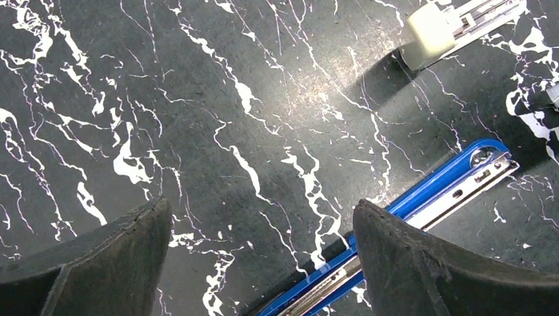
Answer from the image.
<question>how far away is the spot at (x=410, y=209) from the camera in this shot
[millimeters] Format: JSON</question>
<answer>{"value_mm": 298}</answer>
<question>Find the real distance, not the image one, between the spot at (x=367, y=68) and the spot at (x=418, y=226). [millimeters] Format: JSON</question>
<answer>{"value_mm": 139}</answer>
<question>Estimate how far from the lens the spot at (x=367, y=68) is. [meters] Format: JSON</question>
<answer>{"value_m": 0.304}</answer>
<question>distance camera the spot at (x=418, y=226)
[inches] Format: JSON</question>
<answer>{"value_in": 11.1}</answer>
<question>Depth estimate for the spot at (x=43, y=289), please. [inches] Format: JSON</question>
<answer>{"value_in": 2.5}</answer>
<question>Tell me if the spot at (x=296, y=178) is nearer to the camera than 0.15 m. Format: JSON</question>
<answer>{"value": false}</answer>
